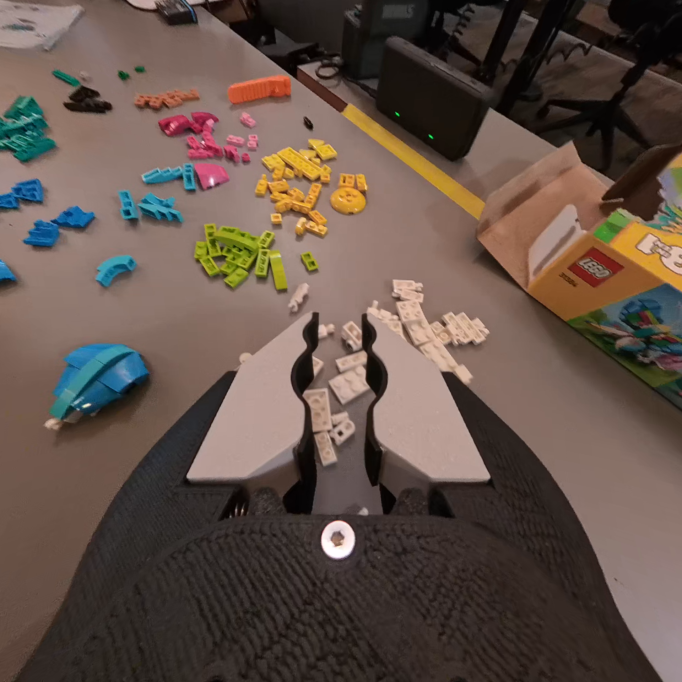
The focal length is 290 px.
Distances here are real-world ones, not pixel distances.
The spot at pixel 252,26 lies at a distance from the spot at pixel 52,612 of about 0.746 meters.
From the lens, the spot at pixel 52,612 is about 0.122 meters away.
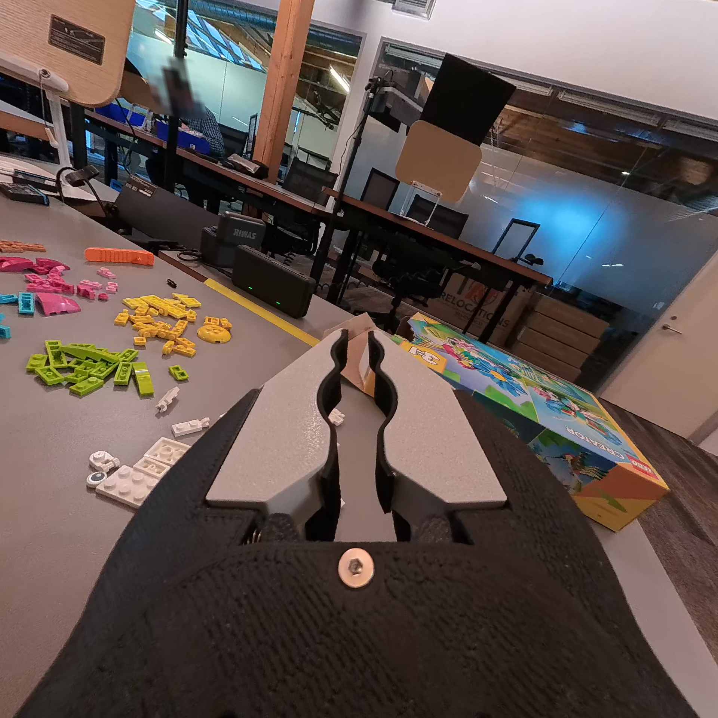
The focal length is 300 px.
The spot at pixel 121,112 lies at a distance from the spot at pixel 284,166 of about 2.536 meters.
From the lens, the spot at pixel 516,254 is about 2.031 meters away.
